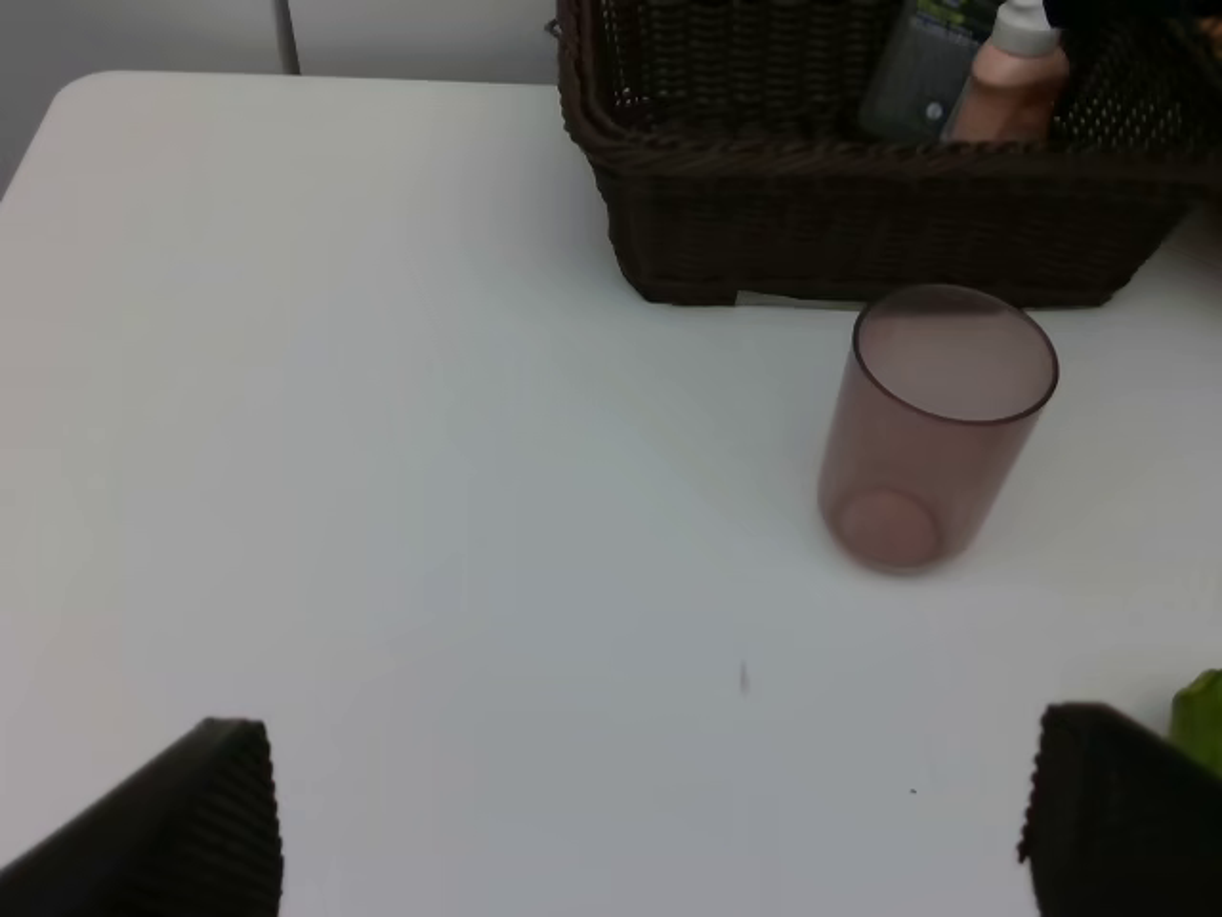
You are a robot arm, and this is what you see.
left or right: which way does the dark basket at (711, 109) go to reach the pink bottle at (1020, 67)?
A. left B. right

B

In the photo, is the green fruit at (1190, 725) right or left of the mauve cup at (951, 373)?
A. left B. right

B

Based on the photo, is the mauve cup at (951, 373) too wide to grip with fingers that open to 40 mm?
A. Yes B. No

A

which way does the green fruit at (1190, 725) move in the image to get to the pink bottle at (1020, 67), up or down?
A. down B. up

B

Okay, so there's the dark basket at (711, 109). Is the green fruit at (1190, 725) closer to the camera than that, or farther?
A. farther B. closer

B

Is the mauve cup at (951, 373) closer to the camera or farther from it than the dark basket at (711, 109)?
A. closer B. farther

A

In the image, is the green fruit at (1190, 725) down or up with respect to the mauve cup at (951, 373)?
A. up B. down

B

